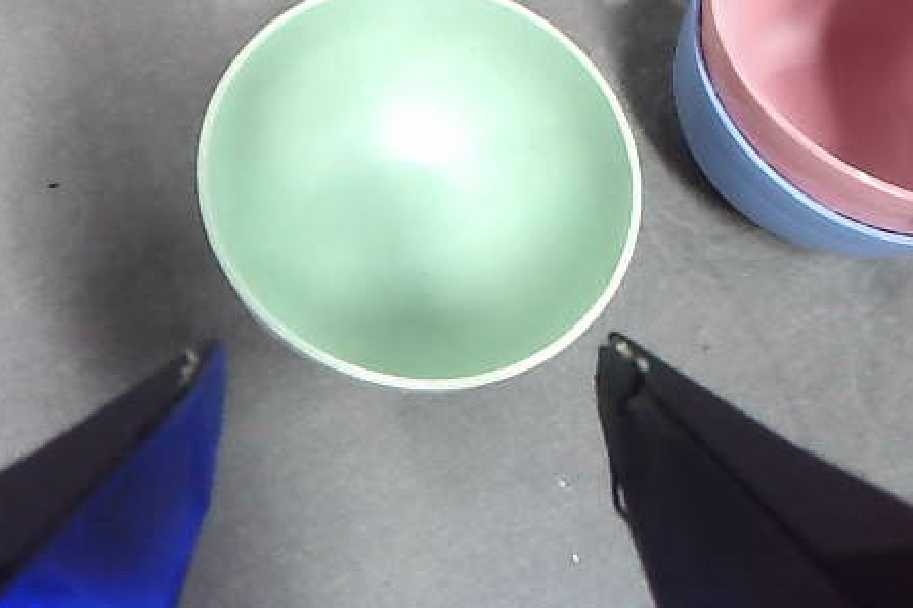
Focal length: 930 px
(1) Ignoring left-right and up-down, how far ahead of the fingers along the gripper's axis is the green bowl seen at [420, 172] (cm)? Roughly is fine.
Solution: 26 cm
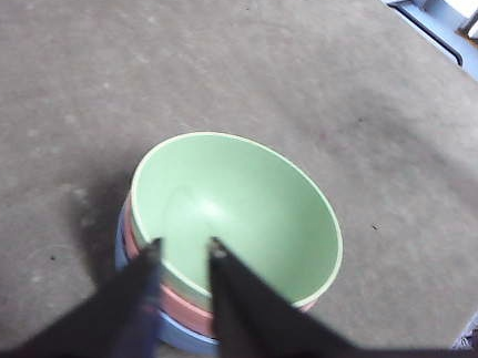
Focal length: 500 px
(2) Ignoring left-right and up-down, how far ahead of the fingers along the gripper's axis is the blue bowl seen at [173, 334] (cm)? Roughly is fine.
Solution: 17 cm
